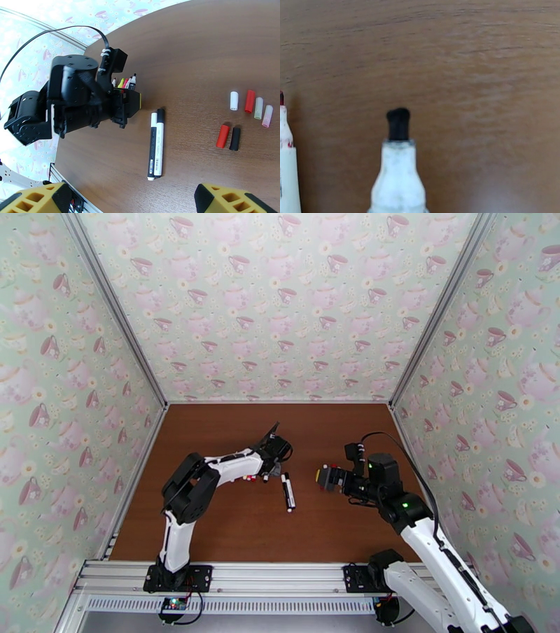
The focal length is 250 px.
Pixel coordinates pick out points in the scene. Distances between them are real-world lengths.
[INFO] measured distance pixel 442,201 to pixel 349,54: 75 mm
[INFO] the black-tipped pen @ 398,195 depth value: 51 mm
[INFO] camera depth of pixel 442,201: 100 mm
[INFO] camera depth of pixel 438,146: 103 mm
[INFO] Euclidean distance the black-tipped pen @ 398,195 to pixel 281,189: 65 mm
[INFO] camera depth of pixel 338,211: 100 mm
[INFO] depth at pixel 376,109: 104 mm
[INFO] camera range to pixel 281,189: 87 mm
